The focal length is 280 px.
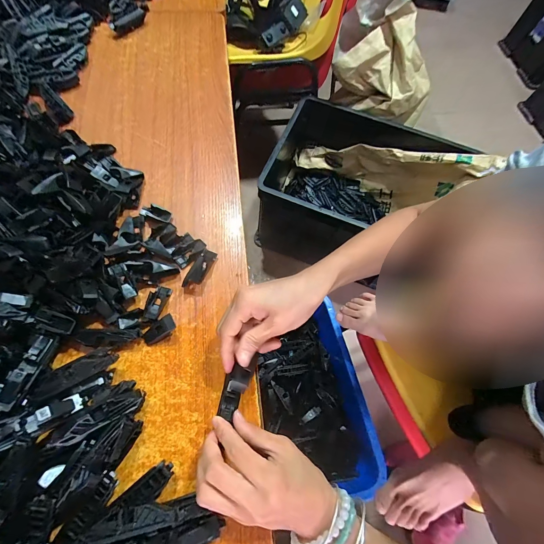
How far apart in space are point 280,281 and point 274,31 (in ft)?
2.880

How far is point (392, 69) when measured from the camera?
87.6 cm

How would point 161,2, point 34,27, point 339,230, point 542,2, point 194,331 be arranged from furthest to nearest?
point 542,2, point 339,230, point 161,2, point 34,27, point 194,331

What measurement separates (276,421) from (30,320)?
1.629 feet

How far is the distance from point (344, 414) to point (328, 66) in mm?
959

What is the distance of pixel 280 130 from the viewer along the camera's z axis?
1.039 meters

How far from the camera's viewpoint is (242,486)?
215 mm

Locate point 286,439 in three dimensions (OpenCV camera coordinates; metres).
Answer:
(0.013, 0.157, 0.258)

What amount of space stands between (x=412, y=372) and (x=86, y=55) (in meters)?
0.776

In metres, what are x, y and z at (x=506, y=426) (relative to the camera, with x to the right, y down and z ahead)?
(0.270, 0.180, 0.330)

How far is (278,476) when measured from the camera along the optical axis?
217 mm

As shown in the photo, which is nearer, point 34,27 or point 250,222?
point 34,27

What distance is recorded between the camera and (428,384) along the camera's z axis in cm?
49.4

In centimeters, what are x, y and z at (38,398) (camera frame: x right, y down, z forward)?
(-21.4, 11.6, 24.5)

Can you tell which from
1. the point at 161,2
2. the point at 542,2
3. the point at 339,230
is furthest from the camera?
the point at 542,2

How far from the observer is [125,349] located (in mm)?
296

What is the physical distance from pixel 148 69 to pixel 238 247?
37.7 cm

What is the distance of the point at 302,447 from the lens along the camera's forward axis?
1.899 ft

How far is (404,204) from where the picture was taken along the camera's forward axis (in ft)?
3.466

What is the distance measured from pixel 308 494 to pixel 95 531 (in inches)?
6.72

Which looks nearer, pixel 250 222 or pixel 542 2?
pixel 250 222

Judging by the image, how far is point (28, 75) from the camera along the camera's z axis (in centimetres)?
41.9

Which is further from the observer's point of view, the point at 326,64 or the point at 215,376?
the point at 326,64
